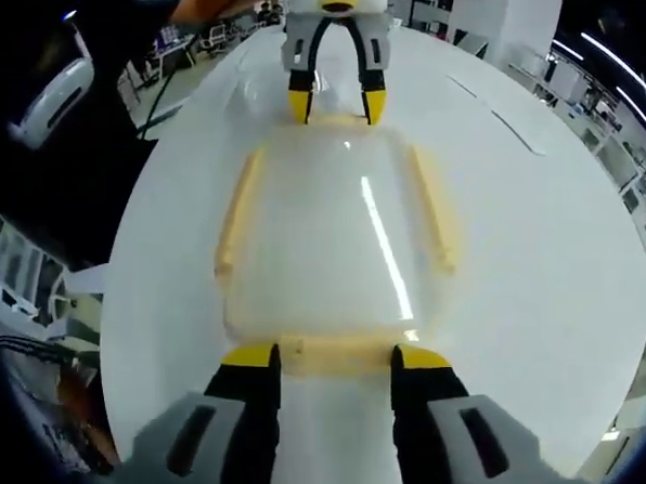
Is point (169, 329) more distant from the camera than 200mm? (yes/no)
No.
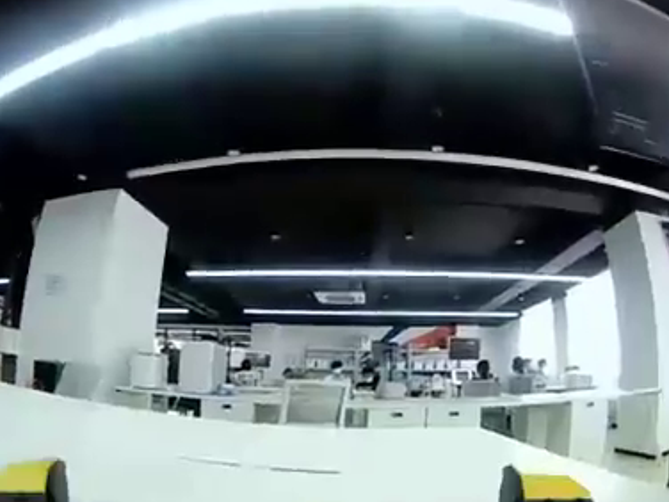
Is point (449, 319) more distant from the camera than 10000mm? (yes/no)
No.
